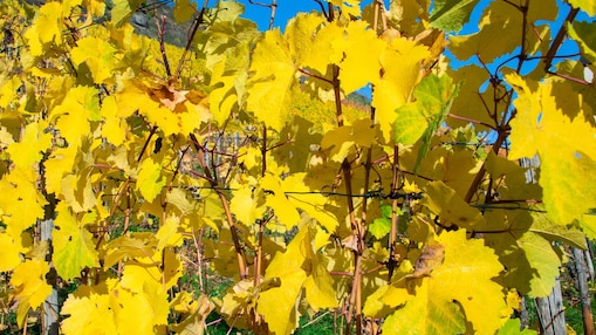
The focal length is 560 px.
- From the green leaf located at (424, 329), how far is the grape leaf located at (559, 150), in inches? Roughly is fine.
- 9 inches
- What's the camera depth reading for the weathered wooden stake located at (584, 295), in inches? Roughly is fine.
- 121 inches
- Tell me the distance from the viewpoint to the green leaf located at (424, 329). (in inches) Roughly is fine.
- 24 inches
